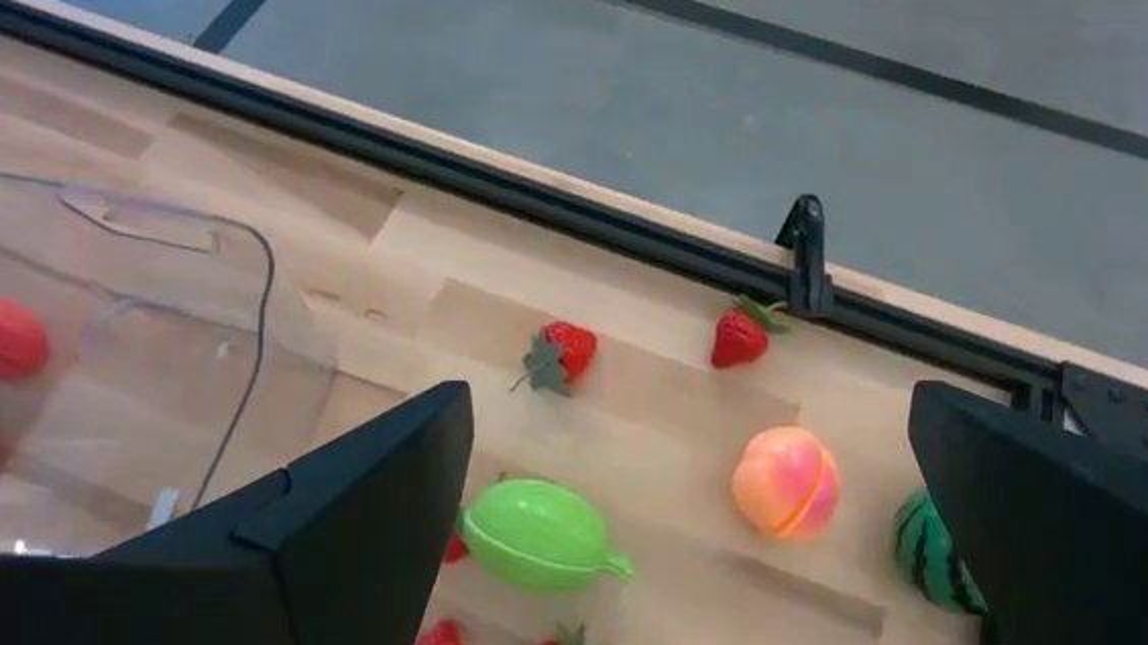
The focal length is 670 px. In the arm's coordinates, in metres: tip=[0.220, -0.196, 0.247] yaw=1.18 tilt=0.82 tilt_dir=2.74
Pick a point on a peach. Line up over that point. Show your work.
Peach: pixel (784, 475)
Where the gripper would land: (659, 555)
Error right in the picture ≈ 0.059 m
Error up in the picture ≈ 0.033 m
Picture right, in the arm's axes = (cos(yaw), sin(yaw)) = (cos(1.18), sin(1.18)) = (0.381, 0.925)
Picture up, in the arm's axes = (-sin(yaw), cos(yaw)) = (-0.925, 0.381)
Move = error right × picture right + error up × picture up = 0.059 × (0.381, 0.925) + 0.033 × (-0.925, 0.381) = (-0.008, 0.067) m
Target = tip + move = (0.220, -0.196) + (-0.008, 0.067) = (0.212, -0.129) m
Distance to move = √((-0.008)² + 0.067²) = 0.067 m
Lined up before the move (within 0.02 m)? 0.067 ≥ 0.02, so no
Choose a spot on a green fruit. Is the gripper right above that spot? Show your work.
Green fruit: pixel (532, 525)
Where the gripper would land: (659, 555)
Error right in the picture ≈ -0.061 m
Error up in the picture ≈ 0.008 m
Picture right, in the arm's axes = (cos(yaw), sin(yaw)) = (cos(1.18), sin(1.18)) = (0.381, 0.925)
Picture up, in the arm's axes = (-sin(yaw), cos(yaw)) = (-0.925, 0.381)
Move = error right × picture right + error up × picture up = -0.061 × (0.381, 0.925) + 0.008 × (-0.925, 0.381) = (-0.031, -0.053) m
Target = tip + move = (0.220, -0.196) + (-0.031, -0.053) = (0.189, -0.249) m
Distance to move = √((-0.031)² + (-0.053)²) = 0.061 m
Lined up (within 0.02 m)? 0.061 ≥ 0.02, so no
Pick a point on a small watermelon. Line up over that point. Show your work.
Small watermelon: pixel (929, 564)
Where the gripper would land: (659, 555)
Error right in the picture ≈ 0.121 m
Error up in the picture ≈ -0.007 m
Picture right, in the arm's axes = (cos(yaw), sin(yaw)) = (cos(1.18), sin(1.18)) = (0.381, 0.925)
Picture up, in the arm's axes = (-sin(yaw), cos(yaw)) = (-0.925, 0.381)
Move = error right × picture right + error up × picture up = 0.121 × (0.381, 0.925) + (-0.007) × (-0.925, 0.381) = (0.053, 0.109) m
Target = tip + move = (0.220, -0.196) + (0.053, 0.109) = (0.273, -0.087) m
Distance to move = √(0.053² + 0.109²) = 0.121 m
Lined up before the move (within 0.02 m)? 0.121 ≥ 0.02, so no
